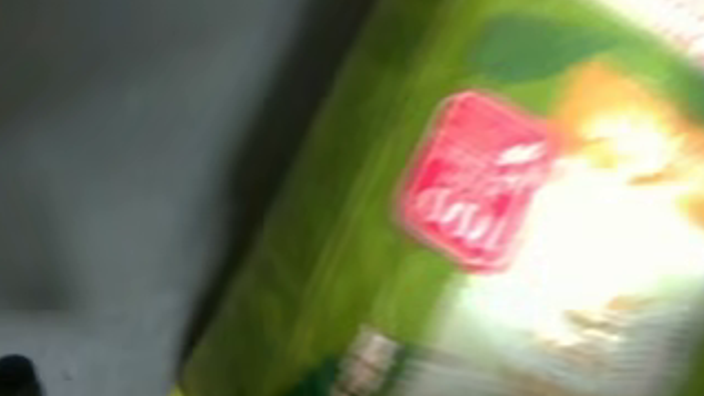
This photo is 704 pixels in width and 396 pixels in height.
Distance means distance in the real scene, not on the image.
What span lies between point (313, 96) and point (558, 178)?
0.162ft

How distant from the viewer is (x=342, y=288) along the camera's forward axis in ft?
0.252

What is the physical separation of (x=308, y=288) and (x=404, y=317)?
0.012 m

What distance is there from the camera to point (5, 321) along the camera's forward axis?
117mm

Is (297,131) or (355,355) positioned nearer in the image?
(355,355)

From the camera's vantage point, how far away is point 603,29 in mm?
66

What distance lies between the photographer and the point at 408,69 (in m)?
0.072

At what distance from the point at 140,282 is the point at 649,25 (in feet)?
0.275

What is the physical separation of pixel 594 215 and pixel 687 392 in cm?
2.4

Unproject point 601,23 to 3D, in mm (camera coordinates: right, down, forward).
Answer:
(24, -17, 66)

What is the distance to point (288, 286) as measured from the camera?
8.5cm

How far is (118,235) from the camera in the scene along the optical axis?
114 mm

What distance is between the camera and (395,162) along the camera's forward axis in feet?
0.237

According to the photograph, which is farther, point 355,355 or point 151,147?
point 151,147

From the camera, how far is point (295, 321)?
82mm

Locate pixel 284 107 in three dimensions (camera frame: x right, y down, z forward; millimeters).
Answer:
(-10, -14, 109)

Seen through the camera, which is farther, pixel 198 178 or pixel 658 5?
pixel 198 178

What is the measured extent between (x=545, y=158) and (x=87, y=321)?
0.080 metres

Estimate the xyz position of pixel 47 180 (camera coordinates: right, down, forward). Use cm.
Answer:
(-4.5, -0.3, 11.1)

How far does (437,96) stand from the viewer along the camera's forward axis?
7.0 cm
